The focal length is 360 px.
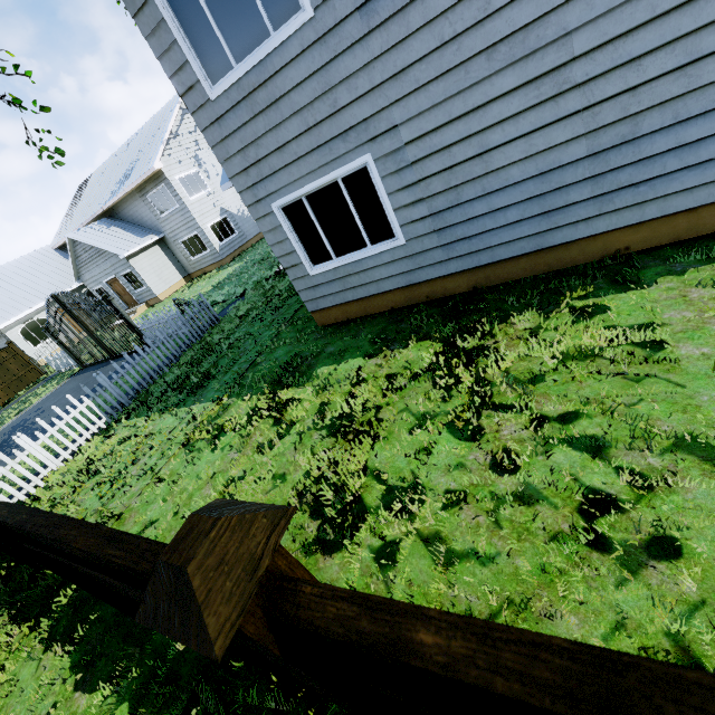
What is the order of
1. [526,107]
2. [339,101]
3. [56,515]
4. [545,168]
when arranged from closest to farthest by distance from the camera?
[56,515] → [526,107] → [545,168] → [339,101]

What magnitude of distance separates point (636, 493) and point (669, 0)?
448cm

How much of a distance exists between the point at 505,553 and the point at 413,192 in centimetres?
464

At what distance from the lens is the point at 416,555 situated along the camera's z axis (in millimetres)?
2916

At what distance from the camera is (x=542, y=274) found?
5.42 m

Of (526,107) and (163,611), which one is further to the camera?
(526,107)

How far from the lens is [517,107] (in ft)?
13.8

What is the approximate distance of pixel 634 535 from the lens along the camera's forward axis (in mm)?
2377

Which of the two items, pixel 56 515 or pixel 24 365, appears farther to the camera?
pixel 24 365

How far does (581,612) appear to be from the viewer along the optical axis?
7.19 ft

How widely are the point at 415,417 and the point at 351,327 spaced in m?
3.15

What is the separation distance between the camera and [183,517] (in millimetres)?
4648

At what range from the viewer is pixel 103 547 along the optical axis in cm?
135

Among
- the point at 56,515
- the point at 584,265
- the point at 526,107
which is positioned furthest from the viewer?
the point at 584,265

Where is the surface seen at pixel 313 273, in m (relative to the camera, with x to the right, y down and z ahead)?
(-0.83, -1.59, 6.75)

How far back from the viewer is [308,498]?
3.93 meters

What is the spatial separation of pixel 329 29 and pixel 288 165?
1.76 metres

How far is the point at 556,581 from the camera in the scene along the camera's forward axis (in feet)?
7.75

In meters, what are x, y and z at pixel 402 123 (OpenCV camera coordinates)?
(0.60, -3.09, 4.72)

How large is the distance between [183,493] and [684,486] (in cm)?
531

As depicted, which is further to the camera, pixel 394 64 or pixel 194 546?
pixel 394 64

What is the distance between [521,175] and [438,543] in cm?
447

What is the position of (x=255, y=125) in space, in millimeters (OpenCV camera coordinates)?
(-1541, -3495, 5391)
